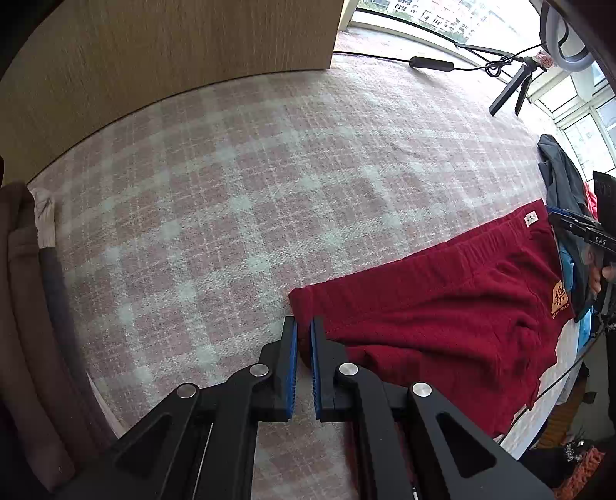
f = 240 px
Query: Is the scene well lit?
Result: Yes, the scene is lit well enough to see clearly, with daylight coming from the windows.
Query: Figure out the depth difference between the spot at (209, 355) and the closer spot at (289, 360)
I need it in mm. Reply in plain English.
Result: My estimate is 39mm.
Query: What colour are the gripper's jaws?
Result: Black with blue edges
Query: Along the viewing direction, how far away is the dark red garment at pixel (442, 319), in mm? Reply in plain English.
Result: The dark red garment at pixel (442, 319) sits about 143mm away.
Query: 300mm: is the spot at (193, 308) farther than that from the camera? (Y/N)
Result: N
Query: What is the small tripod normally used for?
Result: Holding a device steady
Query: Camera distance of the spot at (285, 127), in mm? Reply in plain English.
Result: Close to 160mm.
